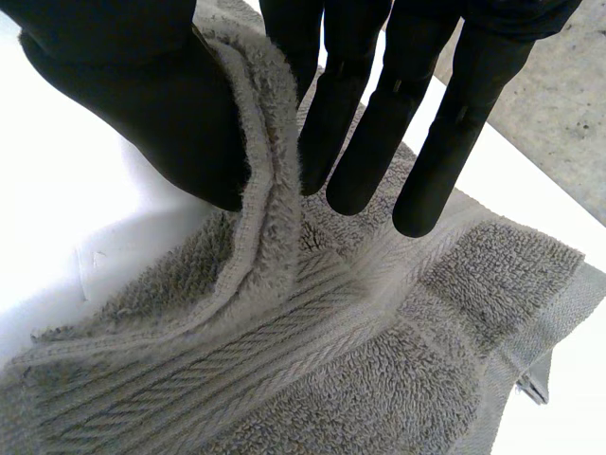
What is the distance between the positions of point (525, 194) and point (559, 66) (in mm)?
228

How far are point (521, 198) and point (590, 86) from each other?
236mm

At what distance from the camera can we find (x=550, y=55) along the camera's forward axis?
0.517 metres

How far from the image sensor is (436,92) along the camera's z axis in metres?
0.549

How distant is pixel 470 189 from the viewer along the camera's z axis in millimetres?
344

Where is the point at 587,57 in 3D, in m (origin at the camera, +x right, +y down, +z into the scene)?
(0.384, -0.223, 0.493)

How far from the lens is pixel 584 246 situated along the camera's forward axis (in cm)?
40.7

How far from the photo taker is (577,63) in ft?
1.645

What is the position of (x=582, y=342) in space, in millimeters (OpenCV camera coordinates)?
(198, 83, 258)

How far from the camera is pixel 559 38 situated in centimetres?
50.6

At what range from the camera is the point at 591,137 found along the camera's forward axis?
51.2 cm

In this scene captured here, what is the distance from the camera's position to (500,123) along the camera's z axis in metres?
0.578

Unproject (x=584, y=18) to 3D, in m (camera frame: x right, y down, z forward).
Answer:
(0.373, -0.270, 0.486)

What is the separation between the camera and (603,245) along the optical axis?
45.3cm
